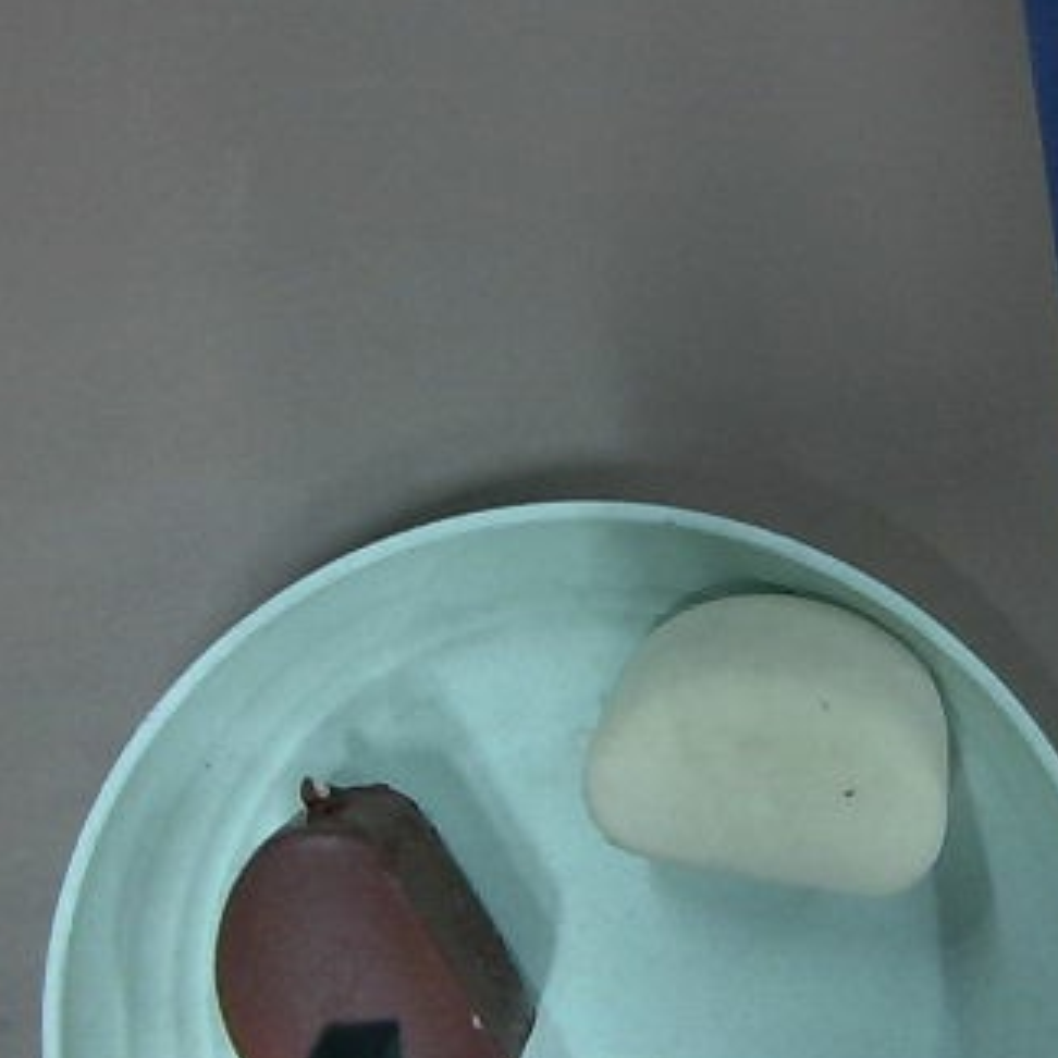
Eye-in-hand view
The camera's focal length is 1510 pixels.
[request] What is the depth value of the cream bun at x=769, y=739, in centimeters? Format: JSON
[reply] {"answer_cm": 25.1}
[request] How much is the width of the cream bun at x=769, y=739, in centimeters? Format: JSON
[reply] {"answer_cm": 5.9}
